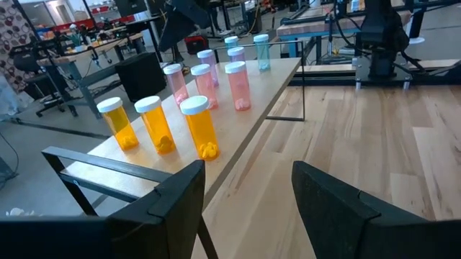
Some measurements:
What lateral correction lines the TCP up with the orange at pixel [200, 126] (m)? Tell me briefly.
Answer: 0.040 meters left.
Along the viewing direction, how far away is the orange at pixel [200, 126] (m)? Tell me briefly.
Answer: About 0.218 meters.
